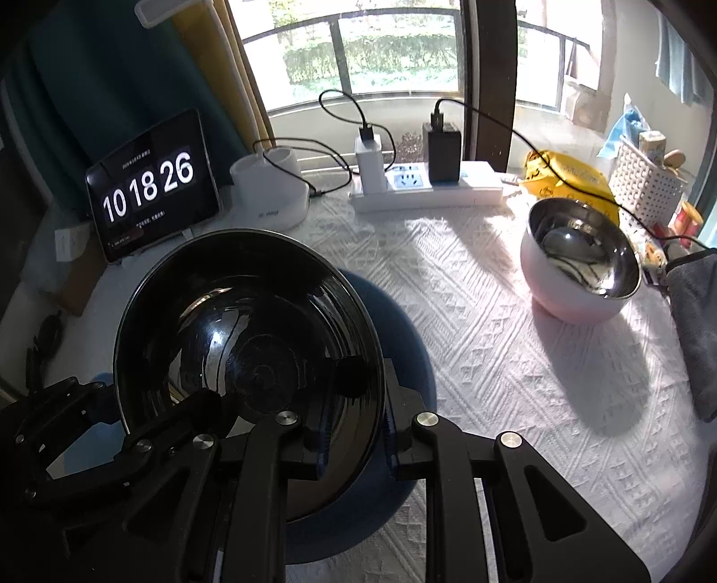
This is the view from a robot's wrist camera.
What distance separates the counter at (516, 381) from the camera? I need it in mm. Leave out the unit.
176
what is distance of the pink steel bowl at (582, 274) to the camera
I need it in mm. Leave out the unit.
174
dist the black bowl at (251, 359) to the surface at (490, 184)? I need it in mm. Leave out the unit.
312
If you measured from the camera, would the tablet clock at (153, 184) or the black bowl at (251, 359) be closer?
black bowl
